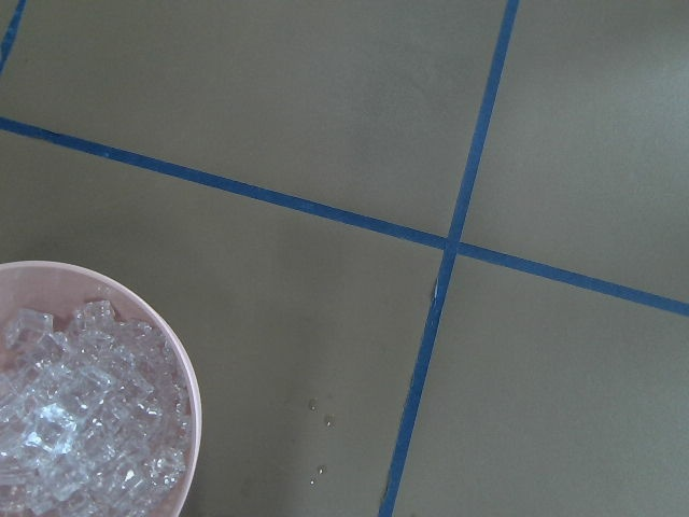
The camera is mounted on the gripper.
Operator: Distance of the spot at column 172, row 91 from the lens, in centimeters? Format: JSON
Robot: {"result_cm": 41.4}
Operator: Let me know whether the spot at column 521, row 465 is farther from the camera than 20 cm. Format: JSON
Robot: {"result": true}
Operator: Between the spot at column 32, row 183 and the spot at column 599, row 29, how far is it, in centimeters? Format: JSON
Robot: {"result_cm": 49.4}
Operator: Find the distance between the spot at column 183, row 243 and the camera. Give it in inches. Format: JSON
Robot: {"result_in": 15.6}
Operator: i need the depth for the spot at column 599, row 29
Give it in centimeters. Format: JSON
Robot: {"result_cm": 43.2}
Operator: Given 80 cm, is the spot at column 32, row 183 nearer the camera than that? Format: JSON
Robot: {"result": true}
